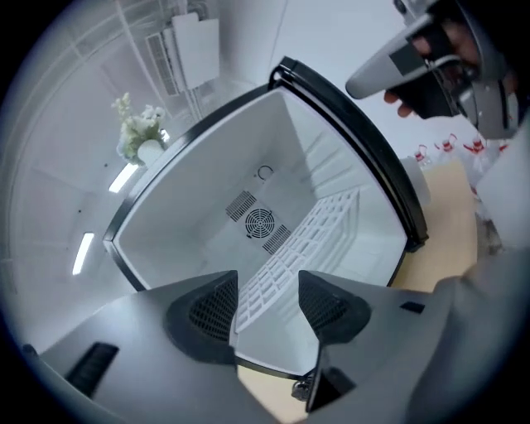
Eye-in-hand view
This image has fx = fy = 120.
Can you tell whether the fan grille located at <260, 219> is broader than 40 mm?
yes

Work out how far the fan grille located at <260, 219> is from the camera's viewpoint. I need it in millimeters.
346 mm

